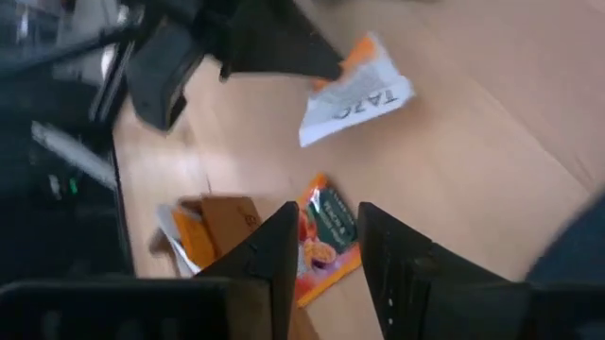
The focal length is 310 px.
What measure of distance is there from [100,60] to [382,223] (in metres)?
0.677

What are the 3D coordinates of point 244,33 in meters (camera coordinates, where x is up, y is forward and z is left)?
(0.076, 0.170, 0.031)

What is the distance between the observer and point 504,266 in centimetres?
14.0

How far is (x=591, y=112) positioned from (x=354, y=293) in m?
0.149

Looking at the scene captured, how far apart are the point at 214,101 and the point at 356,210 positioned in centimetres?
21.0

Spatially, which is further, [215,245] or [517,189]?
[215,245]

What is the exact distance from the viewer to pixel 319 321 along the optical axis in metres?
0.211

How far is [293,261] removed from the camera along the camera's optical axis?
0.086m

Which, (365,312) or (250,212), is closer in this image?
(365,312)

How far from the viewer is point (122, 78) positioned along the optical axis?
19.94 inches

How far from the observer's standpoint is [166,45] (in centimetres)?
15.4

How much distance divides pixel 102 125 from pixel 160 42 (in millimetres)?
495

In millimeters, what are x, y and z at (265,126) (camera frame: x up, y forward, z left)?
(37, 267, 31)

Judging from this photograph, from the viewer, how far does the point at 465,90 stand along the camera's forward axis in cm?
15.7

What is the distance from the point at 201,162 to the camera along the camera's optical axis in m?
0.337

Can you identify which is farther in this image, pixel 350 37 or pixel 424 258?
pixel 350 37

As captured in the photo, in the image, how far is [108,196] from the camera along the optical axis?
0.550 m
